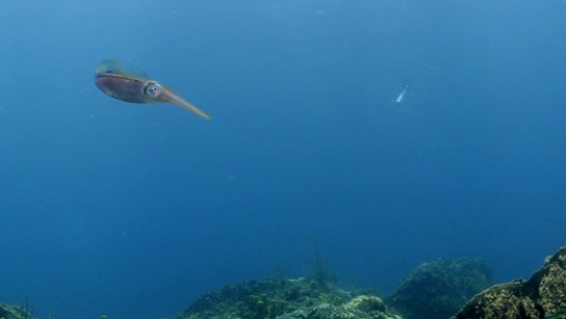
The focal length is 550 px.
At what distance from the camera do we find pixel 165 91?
4032 mm

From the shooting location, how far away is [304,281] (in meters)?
22.3

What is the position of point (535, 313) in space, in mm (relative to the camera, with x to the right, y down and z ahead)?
(2463, 1569, 6518)

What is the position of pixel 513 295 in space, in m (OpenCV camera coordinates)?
(2.72, 1.68, 7.83)

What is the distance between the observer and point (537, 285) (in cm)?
862

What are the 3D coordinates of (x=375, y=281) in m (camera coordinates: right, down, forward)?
(10.00, 14.43, 70.45)

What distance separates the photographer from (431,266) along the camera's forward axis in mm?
23834

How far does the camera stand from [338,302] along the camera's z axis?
50.9 ft

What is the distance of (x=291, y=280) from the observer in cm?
2232

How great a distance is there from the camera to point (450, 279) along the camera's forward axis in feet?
75.0

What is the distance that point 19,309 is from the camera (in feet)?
53.6

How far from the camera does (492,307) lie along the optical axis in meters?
7.40
